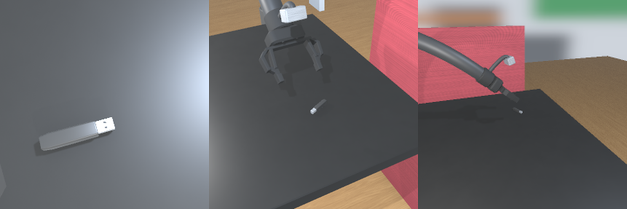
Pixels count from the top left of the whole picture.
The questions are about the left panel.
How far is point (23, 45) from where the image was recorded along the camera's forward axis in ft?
0.745

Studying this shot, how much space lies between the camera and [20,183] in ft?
0.654

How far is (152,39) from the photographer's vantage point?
0.225 m

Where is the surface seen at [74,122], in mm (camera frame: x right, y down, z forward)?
(-21, 13, 209)

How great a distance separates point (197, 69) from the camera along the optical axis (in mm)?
217

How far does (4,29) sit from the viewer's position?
0.760 ft

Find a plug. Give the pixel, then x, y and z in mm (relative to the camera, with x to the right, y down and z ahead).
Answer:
(75, 134), at (-19, 20, 197)

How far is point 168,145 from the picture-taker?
0.202 m

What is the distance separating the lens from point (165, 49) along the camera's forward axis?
22.2 cm

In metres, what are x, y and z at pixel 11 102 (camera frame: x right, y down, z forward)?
(-0.066, -0.002, 0.215)

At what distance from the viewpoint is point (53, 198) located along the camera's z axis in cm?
19.6
